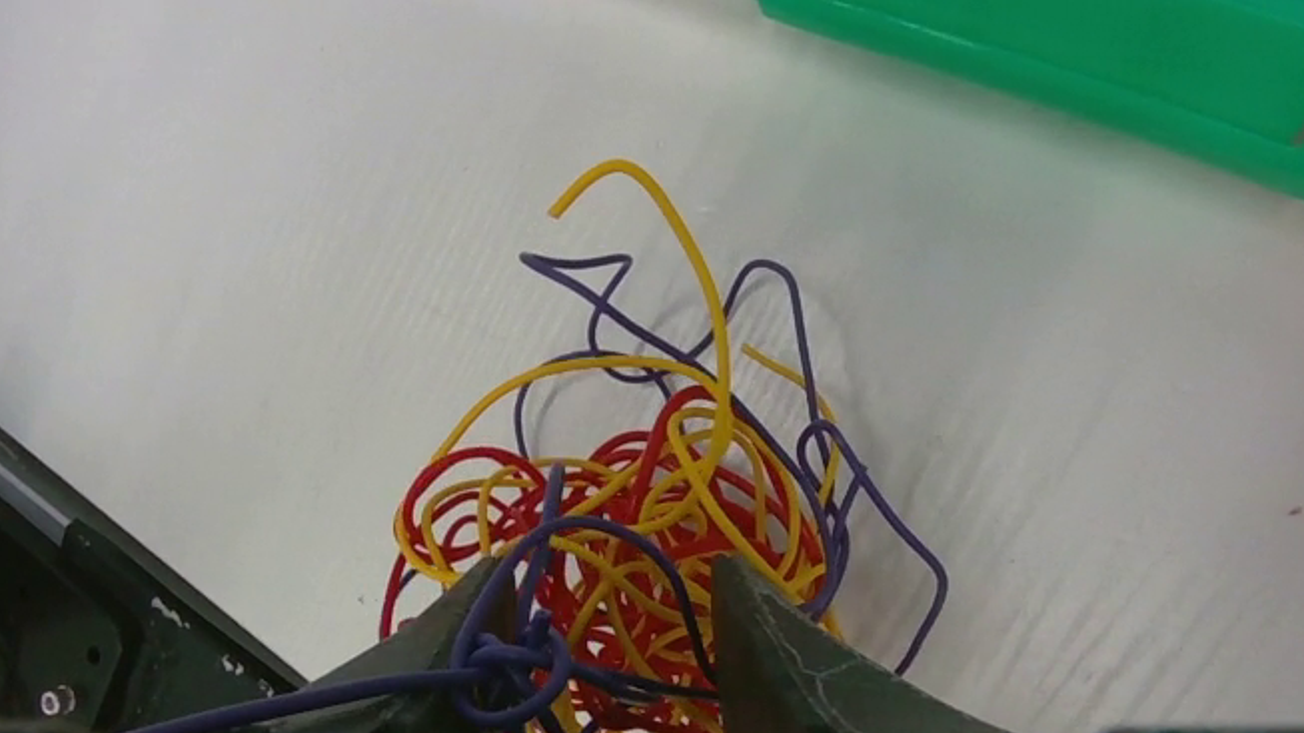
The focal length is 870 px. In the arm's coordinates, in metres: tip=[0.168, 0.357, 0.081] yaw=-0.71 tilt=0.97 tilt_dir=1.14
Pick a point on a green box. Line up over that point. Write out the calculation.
Green box: pixel (1303, 86)
Where the gripper would land: (644, 564)
Gap right in the picture ≈ 0.110 m
Gap up in the picture ≈ 0.080 m
Picture right, in the arm's axes = (cos(yaw), sin(yaw)) = (cos(-0.71), sin(-0.71)) = (0.758, -0.652)
Picture up, in the arm's axes = (-sin(yaw), cos(yaw)) = (0.652, 0.758)
Move = gap right · picture right + gap up · picture up = 0.110 · (0.758, -0.652) + 0.080 · (0.652, 0.758) = (0.136, -0.011) m
New position = tip + move = (0.168, 0.357) + (0.136, -0.011) = (0.304, 0.346) m
Distance to move = √(0.136² + (-0.011)²) = 0.136 m
Lined up to begin with (within 0.02 m)? 0.136 ≥ 0.02, so no
